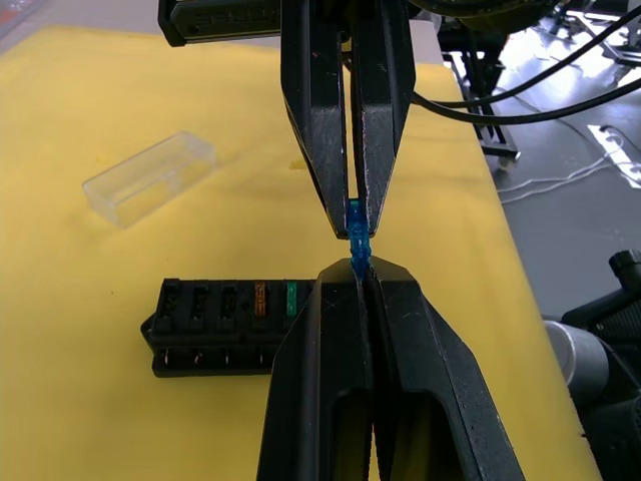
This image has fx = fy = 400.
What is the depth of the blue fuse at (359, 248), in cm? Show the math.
Real span ≈ 1.8 cm
Edge pixels: (354, 198), (363, 278)
Apparent span = √((363 − 354)² + (278 − 198)²) = 81 px
Depth = focal length × real span / apparent span = 400 × 1.8 / 81 = 8.9 cm
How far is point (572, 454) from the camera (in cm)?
18.9
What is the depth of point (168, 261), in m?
0.251
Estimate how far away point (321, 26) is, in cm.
10.2
